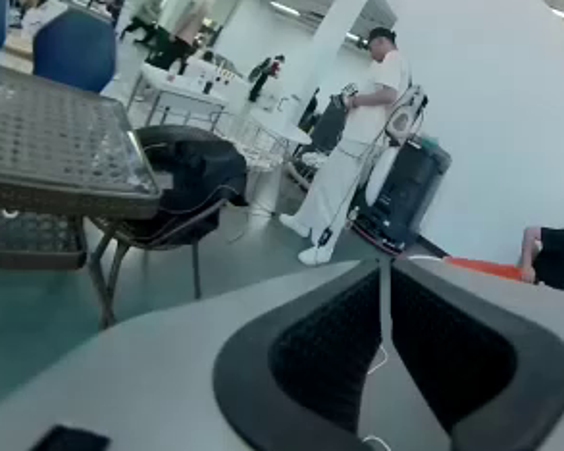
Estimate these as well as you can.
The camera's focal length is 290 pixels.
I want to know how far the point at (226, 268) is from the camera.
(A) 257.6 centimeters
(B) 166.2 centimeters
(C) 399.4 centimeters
B
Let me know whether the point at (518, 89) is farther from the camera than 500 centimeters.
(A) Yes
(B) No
B
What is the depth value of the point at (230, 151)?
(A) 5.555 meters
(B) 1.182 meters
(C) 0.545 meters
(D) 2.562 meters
B
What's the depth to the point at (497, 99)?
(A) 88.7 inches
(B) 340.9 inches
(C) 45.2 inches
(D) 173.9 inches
A
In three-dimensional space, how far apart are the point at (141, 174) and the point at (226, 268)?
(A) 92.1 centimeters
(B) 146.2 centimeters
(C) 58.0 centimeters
A
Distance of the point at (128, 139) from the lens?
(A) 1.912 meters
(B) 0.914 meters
B
